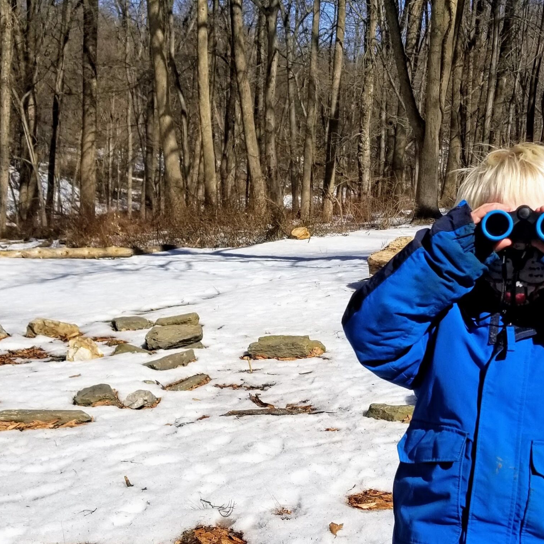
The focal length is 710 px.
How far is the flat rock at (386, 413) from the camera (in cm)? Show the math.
Edges: (367, 410), (412, 413)
Actual size ≈ 29.3 cm
Size in the image = √((412 − 367)² + (413 − 410)²) = 45 px
Depth = focal length × actual size / size in the image = 710 × 29.3 / 45 = 462.3 cm
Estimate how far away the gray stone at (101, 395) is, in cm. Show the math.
Edges: (72, 402), (123, 405)
Actual size ≈ 36.5 cm
Size in the image = √((123 − 72)² + (405 − 402)²) = 51 px
Depth = focal length × actual size / size in the image = 710 × 36.5 / 51 = 508.1 cm
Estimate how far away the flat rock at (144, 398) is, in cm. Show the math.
Edges: (122, 402), (160, 399)
Actual size ≈ 27.2 cm
Size in the image = √((160 − 122)² + (402 − 399)²) = 38 px
Depth = focal length × actual size / size in the image = 710 × 27.2 / 38 = 508.2 cm
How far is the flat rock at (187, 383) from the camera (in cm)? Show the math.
Edges: (166, 390), (208, 374)
Actual size ≈ 34.5 cm
Size in the image = √((208 − 166)² + (390 − 374)²) = 45 px
Depth = focal length × actual size / size in the image = 710 × 34.5 / 45 = 544.3 cm
